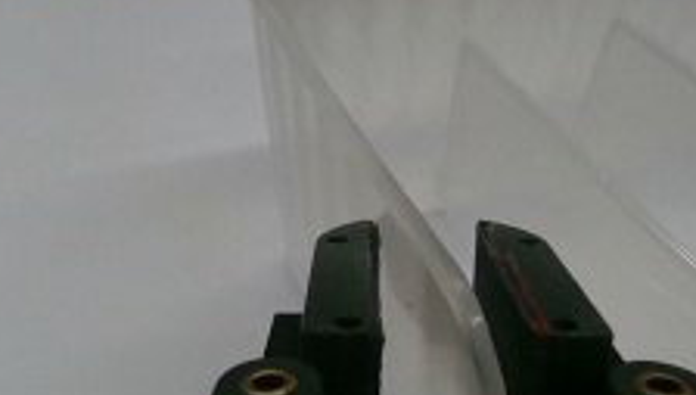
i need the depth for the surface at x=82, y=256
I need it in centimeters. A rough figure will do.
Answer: 21 centimeters
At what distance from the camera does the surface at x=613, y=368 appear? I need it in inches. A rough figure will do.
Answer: 3 inches
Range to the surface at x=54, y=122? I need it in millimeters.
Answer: 260 millimeters
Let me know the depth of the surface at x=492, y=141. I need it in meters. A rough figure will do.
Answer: 0.19 meters
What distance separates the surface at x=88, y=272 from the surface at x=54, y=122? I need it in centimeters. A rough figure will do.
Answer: 8 centimeters
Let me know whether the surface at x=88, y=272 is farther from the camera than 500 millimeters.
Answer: no
